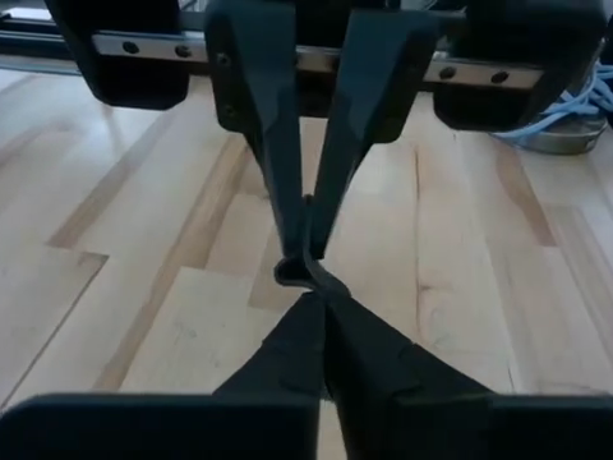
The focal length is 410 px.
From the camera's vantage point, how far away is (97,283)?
22.0cm

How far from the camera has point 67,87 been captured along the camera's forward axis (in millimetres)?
404

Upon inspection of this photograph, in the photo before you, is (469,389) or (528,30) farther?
(528,30)

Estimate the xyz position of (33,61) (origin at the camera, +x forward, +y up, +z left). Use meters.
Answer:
(0.449, 0.189, 0.308)

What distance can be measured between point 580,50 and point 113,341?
222mm

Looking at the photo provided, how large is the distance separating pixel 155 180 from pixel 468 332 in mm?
224

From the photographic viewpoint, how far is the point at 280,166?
0.408 feet

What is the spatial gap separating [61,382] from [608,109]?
43.0 centimetres

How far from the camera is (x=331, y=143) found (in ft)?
0.417

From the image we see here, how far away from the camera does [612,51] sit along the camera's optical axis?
1.225ft

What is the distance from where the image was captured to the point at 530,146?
1.125ft

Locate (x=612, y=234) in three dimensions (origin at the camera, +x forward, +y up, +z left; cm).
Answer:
(27.0, -0.3, -19.4)

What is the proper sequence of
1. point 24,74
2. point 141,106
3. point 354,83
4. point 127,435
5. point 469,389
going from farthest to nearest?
point 24,74 → point 141,106 → point 354,83 → point 469,389 → point 127,435

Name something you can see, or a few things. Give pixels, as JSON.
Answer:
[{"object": "small black ring", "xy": [293, 271]}]

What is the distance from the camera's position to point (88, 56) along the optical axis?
15.1cm

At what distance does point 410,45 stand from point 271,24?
44 millimetres

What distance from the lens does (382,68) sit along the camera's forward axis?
0.132 metres

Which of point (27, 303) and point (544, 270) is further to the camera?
point (544, 270)
